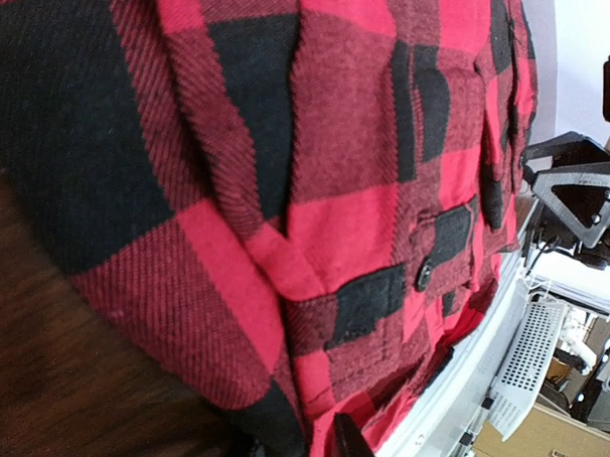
Suppose the arm on whichever side of the frame is closer handles the black button @ (423, 279). Is that the left-side arm?
no

If the camera were level and pointing due south, would the black button @ (423, 279) be toward the west or east?
west

